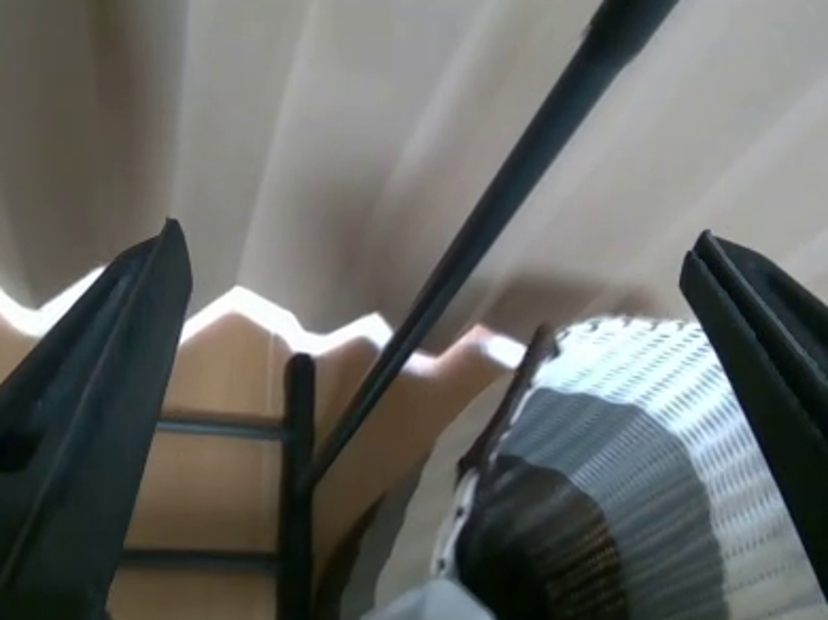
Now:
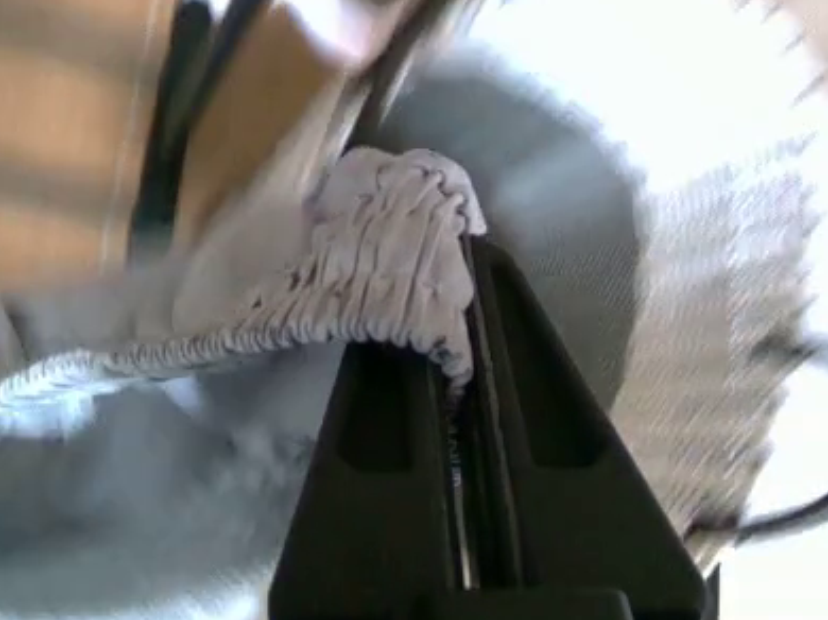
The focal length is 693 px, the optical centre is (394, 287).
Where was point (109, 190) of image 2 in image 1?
[260, 525]
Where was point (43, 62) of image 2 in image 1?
[202, 434]
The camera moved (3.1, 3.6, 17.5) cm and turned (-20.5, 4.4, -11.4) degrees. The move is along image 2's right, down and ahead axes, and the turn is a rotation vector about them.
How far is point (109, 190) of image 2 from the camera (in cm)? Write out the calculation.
Match in image 1: (260, 525)
Lens distortion: small
Corrected for the turn = (260, 525) rotated by (20.5, -4.4, 11.4) degrees = (192, 237)
Parallax in x = 192 − 109 = 83 px
Pixels from centre = 192 − 394 = -202 px
Depth = (focal length × move right − pixels from centre × move ahead) ÷ parallax = (693 × 3.1 − (-202) × 17.5) ÷ 83 = (2148.3 − (-3535)) ÷ 83 = 5683.3 ÷ 83 = 68.5 cm
